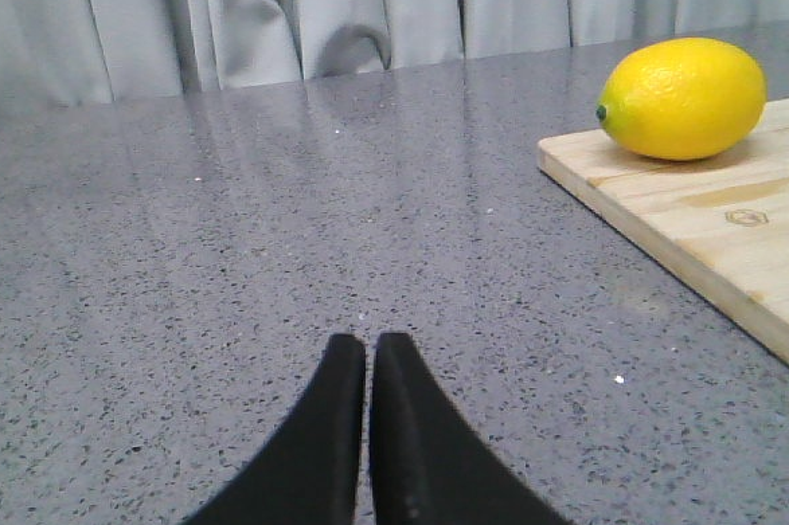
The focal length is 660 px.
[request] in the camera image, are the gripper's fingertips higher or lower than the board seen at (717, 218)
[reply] lower
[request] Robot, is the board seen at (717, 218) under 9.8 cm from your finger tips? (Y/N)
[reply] N
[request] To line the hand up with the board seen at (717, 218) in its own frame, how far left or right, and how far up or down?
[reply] right 15.3 cm and down 4.0 cm
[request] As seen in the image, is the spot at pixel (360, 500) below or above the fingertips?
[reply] below
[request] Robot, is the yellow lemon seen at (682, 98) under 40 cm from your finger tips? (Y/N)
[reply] Y
